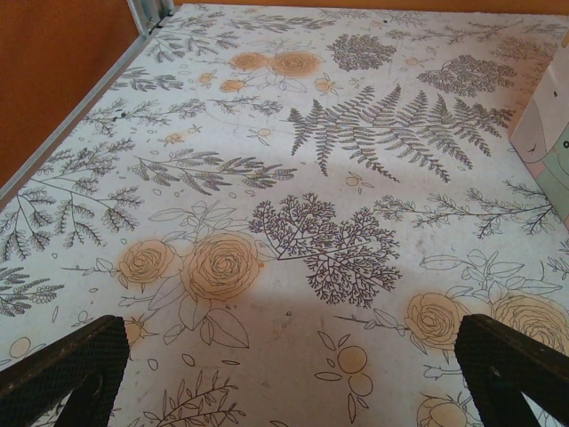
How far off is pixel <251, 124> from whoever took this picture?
9.7 inches.
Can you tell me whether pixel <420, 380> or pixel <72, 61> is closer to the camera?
Pixel <420, 380>.
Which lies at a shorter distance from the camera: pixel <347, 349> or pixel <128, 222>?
Pixel <347, 349>.
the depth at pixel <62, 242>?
7.6 inches.
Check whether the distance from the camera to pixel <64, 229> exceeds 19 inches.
No.
